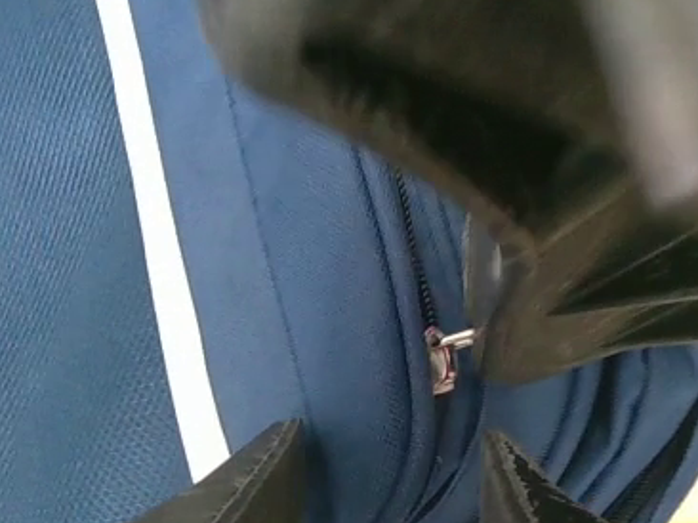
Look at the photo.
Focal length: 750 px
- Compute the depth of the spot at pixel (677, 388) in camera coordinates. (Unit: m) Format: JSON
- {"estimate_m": 0.170}
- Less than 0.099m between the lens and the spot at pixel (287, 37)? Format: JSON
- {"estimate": true}
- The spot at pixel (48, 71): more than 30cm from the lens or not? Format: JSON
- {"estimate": false}
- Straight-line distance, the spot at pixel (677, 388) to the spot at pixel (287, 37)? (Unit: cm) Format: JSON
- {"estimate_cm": 15.9}
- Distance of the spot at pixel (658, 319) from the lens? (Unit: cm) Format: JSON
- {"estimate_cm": 11.4}
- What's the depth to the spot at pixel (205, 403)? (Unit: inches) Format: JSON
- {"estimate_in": 6.6}
